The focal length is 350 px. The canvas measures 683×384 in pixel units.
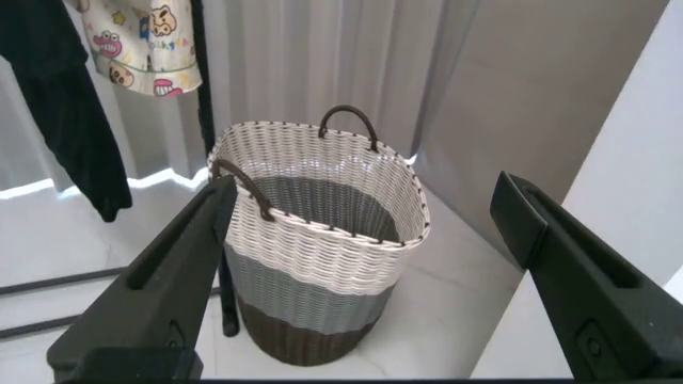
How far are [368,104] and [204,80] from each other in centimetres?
91.1

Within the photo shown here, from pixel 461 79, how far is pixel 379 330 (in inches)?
40.48

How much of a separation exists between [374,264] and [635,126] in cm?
36.8

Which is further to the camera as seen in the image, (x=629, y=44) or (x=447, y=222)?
(x=447, y=222)

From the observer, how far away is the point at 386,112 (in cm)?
154.6

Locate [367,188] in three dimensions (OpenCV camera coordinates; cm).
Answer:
(6.6, -0.8, 82.3)

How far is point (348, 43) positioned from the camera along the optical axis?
4.334 ft

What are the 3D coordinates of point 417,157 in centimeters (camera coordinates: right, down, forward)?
(37.1, -16.3, 163.9)

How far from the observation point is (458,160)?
139.6 cm

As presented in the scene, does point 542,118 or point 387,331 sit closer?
point 387,331

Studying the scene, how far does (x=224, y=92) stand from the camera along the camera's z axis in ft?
4.121

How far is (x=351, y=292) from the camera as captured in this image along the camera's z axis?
60.3 centimetres

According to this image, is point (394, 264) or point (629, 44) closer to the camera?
point (394, 264)

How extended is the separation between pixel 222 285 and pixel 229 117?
670 millimetres

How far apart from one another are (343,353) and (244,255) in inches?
13.66

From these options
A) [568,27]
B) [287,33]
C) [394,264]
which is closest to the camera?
[394,264]

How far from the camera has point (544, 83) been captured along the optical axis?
1065mm

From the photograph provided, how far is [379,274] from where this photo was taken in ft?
1.877

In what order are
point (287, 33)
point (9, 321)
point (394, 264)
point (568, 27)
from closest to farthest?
1. point (394, 264)
2. point (9, 321)
3. point (568, 27)
4. point (287, 33)

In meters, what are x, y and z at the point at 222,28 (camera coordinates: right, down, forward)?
(-0.394, -0.548, 1.143)

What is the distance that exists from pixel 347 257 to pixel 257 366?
0.433 m

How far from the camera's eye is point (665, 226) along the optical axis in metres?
0.313

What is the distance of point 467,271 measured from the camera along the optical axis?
111.4 centimetres
